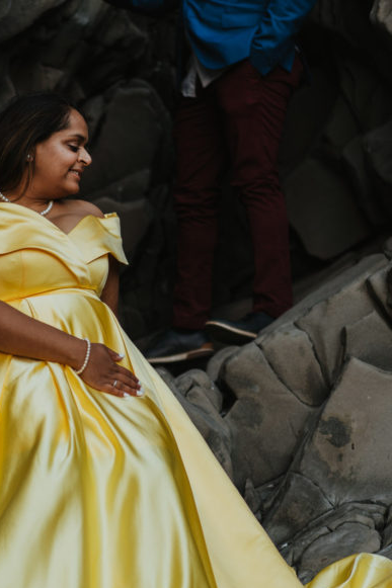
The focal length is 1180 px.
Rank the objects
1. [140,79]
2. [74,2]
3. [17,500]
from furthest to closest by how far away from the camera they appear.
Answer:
[140,79] → [74,2] → [17,500]

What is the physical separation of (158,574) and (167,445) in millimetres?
441

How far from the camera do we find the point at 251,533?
127 inches

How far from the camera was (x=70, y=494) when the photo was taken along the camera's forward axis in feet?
9.40

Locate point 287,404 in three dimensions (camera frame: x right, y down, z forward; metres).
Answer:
(0.35, 0.43, 4.62)

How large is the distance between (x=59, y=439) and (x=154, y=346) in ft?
8.41

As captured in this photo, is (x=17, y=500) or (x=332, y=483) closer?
(x=17, y=500)

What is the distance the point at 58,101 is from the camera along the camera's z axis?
3.64 m

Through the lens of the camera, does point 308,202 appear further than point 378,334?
Yes

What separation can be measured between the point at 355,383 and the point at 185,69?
1884 millimetres

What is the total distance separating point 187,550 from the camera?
2847 millimetres

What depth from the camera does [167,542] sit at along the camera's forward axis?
2838 millimetres

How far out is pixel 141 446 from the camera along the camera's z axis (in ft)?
10.0

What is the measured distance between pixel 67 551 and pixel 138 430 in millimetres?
451

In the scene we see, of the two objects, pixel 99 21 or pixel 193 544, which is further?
pixel 99 21

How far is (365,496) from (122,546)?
1568mm

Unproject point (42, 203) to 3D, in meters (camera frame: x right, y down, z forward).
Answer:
(-0.47, -0.27, 3.57)

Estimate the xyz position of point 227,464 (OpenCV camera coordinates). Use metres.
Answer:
(0.11, 0.61, 4.25)

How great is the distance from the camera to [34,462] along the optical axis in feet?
9.55

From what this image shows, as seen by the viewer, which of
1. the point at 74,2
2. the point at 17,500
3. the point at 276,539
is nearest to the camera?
the point at 17,500

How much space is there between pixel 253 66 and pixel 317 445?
71.9 inches

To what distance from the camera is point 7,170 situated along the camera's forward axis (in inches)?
139

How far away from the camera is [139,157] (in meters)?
6.22
